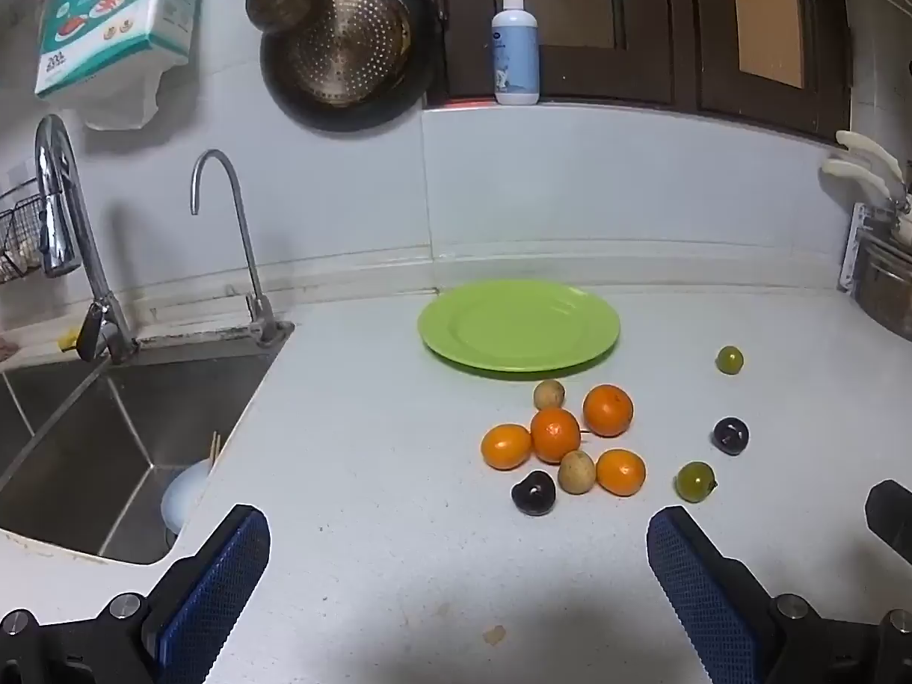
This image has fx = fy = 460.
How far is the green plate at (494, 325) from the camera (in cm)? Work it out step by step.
Real size ≈ 21.5 cm
Opposite edges: (418, 326), (619, 326)
Size in the image = 619 - 418 = 201 px
Depth = focal length · real size / size in the image = 460 · 21.5 / 201 = 49.2 cm
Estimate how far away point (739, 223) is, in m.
0.57
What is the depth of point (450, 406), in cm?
40.0
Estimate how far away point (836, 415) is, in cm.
34.0
